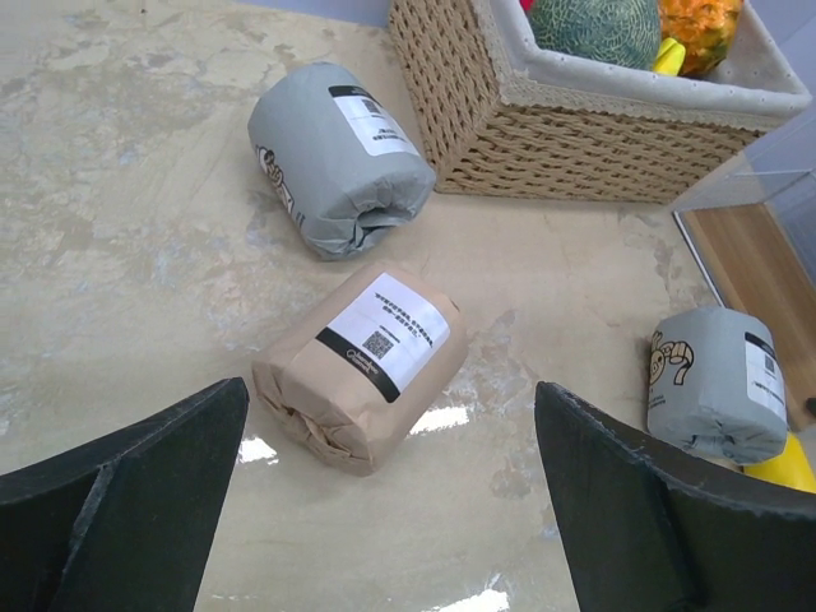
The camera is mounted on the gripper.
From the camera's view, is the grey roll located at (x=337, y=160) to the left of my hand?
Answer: yes
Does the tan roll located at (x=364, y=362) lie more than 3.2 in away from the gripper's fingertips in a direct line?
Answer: yes
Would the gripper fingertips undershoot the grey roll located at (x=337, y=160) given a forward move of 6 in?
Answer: yes
